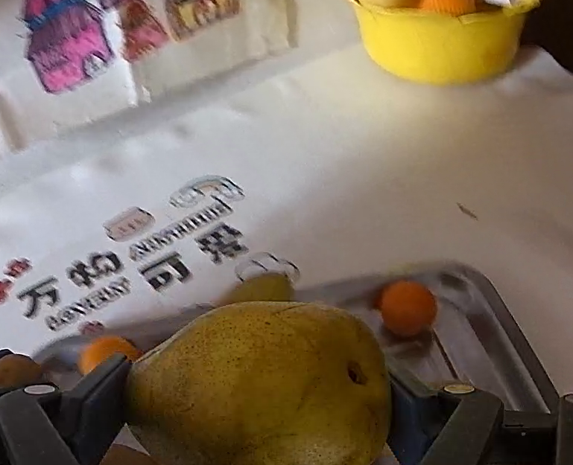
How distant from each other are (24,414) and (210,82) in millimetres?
528

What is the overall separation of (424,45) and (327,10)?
16.0 cm

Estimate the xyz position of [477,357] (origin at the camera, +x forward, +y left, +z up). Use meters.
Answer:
(0.312, -0.114, -0.074)

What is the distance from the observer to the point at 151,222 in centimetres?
44.2

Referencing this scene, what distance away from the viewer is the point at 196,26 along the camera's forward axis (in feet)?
1.720

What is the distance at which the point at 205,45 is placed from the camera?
54.0cm

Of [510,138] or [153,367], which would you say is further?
[510,138]

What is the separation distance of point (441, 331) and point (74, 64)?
392mm

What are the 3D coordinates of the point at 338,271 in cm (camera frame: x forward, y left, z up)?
(38.2, -3.6, -2.7)

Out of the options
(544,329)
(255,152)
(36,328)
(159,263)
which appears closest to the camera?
(544,329)

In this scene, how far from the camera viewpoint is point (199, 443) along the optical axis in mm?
109

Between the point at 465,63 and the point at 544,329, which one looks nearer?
the point at 544,329

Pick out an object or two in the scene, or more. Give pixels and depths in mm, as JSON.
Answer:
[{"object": "big yellow-green pear", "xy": [263, 408], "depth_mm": 107}]

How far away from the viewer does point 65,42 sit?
1.511ft

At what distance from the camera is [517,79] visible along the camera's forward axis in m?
0.545

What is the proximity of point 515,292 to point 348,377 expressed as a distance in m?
0.270

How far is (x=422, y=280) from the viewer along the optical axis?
0.353 meters

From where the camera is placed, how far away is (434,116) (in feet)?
1.679
